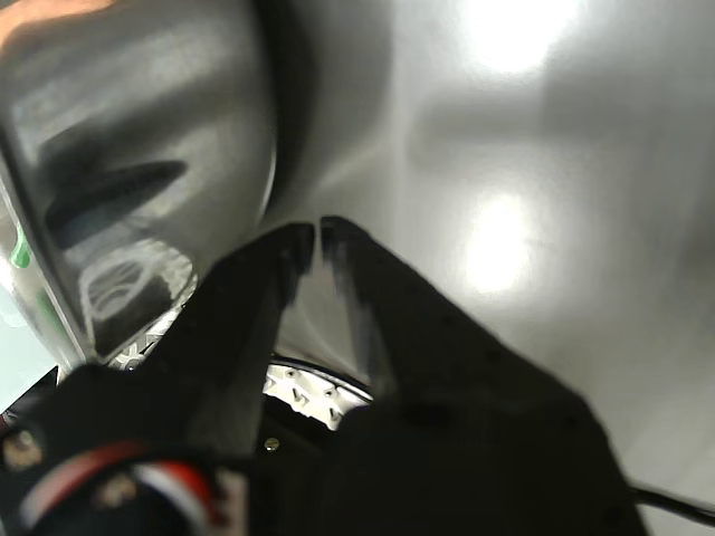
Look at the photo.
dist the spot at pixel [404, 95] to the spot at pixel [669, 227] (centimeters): 8
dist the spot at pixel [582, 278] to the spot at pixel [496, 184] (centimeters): 4
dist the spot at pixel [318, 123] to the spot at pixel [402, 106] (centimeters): 3
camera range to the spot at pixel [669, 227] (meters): 0.10
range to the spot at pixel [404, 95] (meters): 0.13
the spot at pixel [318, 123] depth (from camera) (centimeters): 16
